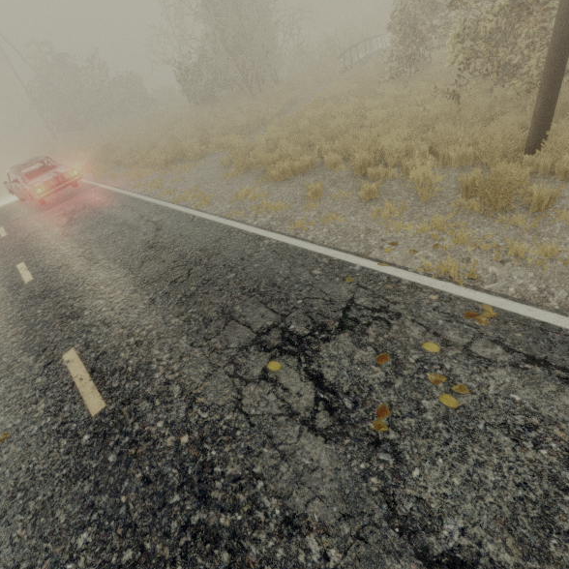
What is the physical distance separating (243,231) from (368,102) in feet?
24.3

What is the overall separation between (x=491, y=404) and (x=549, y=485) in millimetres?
589

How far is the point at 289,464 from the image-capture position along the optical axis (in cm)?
259

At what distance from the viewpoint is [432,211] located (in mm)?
5211

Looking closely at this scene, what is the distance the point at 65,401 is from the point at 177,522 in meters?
2.30

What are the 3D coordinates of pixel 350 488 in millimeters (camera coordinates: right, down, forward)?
(496, 1533, 2361)

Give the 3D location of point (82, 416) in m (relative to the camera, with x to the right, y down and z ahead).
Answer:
(-2.31, 1.51, 3.50)

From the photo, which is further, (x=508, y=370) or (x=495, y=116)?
(x=495, y=116)

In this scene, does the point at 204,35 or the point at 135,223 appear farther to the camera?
the point at 204,35

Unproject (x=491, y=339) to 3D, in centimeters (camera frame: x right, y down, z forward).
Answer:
(199, 53, 305)

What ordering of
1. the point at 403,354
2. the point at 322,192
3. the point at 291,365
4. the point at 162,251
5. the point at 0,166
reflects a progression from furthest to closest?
the point at 0,166 > the point at 322,192 > the point at 162,251 > the point at 291,365 > the point at 403,354

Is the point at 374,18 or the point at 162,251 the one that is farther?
the point at 374,18

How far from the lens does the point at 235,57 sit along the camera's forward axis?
59.4 ft

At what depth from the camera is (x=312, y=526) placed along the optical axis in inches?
88.3

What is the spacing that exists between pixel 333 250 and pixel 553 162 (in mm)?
3906

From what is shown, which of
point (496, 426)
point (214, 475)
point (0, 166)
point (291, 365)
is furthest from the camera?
point (0, 166)

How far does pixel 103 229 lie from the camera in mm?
7989

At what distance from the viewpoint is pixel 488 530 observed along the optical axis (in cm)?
202

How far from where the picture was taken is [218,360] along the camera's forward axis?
3.63m

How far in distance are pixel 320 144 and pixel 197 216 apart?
4059 millimetres

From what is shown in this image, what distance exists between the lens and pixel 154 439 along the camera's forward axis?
3.06m

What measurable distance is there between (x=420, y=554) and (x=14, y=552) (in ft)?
10.8

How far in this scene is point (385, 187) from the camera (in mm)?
6243
